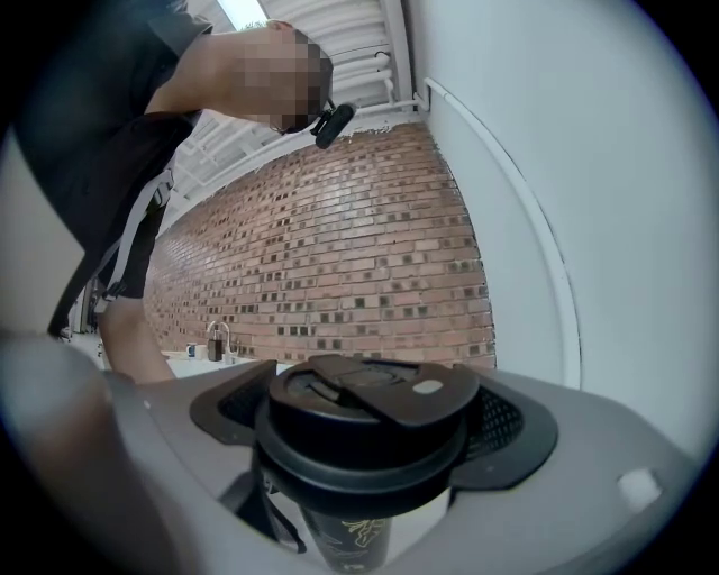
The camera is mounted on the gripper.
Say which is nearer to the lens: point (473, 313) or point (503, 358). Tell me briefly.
Closer: point (503, 358)
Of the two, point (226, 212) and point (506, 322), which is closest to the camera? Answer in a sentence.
That's point (506, 322).
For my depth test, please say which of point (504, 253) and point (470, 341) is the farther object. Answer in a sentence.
I think point (470, 341).
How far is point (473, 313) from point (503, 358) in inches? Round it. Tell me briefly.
Somewhere around 8 inches.
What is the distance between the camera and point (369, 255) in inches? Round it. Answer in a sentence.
It's roughly 31 inches from the lens.
